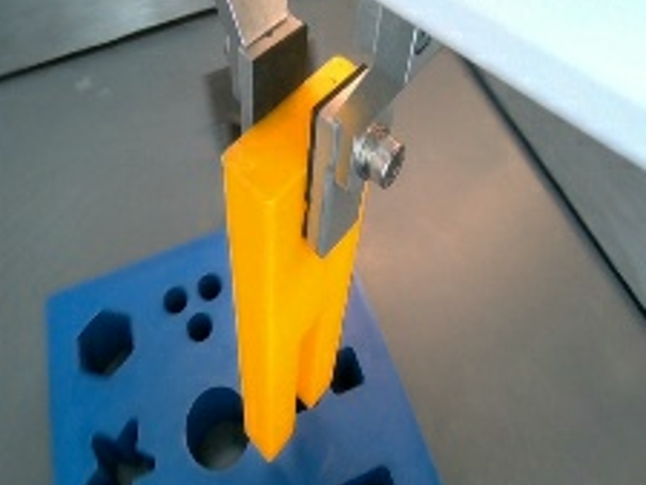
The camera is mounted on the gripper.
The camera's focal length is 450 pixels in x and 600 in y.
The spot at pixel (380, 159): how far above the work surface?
25.1cm

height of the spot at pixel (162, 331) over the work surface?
5.0cm

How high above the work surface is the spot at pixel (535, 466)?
0.0cm

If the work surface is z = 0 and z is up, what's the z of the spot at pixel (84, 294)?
4.9cm

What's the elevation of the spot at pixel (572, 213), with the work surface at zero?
0.0cm

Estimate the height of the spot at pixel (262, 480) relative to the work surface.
4.9cm

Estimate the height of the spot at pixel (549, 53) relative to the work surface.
29.0cm

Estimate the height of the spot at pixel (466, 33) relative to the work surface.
28.8cm

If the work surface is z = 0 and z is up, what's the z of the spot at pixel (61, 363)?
5.0cm

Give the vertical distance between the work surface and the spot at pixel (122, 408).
4.9cm

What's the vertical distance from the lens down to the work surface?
33.3cm

